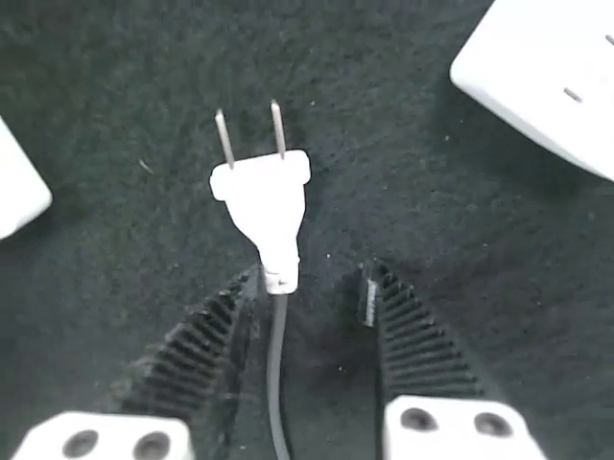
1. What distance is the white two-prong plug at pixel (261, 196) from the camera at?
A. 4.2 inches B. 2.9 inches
A.
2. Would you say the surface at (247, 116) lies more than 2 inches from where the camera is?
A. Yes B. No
A.
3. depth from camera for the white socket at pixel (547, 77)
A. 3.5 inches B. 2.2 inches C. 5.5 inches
A.
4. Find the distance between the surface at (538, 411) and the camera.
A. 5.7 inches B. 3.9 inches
A.
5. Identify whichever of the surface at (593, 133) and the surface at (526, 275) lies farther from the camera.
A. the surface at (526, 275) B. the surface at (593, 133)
A.
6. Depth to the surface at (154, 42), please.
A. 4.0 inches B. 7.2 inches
A.
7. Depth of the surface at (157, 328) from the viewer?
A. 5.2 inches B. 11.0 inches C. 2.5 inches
A.
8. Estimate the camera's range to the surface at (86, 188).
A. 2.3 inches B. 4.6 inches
B.
